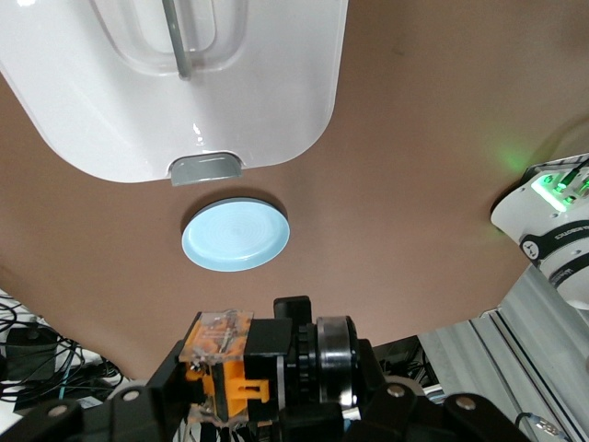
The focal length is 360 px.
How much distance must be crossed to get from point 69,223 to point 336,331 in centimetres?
53.0

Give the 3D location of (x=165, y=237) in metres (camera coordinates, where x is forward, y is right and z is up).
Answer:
(0.601, -0.222, -0.025)

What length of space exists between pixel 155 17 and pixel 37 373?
873 mm

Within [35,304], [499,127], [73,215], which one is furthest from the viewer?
[35,304]

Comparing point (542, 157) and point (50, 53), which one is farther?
point (542, 157)

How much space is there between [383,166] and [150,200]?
0.37m

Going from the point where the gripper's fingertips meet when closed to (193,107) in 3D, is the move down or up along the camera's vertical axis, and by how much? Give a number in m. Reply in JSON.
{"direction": "up", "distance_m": 0.150}

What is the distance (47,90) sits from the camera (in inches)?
9.62

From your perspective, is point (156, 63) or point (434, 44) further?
point (434, 44)

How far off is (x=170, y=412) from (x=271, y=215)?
493 millimetres

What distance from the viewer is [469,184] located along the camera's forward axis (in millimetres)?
683

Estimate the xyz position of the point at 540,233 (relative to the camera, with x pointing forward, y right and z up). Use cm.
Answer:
(66.2, 45.8, -2.1)

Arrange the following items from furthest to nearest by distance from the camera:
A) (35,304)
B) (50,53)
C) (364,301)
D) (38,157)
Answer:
(364,301), (35,304), (38,157), (50,53)

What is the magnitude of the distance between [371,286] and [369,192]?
0.35 metres

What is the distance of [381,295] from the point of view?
37.48 inches

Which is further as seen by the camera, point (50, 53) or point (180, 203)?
point (180, 203)

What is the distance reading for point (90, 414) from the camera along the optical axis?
108 millimetres

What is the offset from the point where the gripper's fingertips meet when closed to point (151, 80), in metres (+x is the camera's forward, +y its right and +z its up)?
(0.092, -0.094, 0.162)

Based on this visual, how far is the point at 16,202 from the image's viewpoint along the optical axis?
1.587 feet

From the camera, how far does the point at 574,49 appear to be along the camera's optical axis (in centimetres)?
50.6

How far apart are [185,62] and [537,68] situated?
1.732 ft

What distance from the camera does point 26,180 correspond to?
462 mm

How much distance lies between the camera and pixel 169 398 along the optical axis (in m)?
0.12

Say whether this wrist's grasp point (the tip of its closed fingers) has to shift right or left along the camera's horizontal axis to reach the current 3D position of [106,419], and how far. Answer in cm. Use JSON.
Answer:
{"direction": "left", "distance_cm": 4.6}

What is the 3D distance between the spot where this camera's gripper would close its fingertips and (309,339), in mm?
30

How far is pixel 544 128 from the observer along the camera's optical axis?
614mm

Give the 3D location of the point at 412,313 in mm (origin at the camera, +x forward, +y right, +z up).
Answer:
(1099, 360, -282)
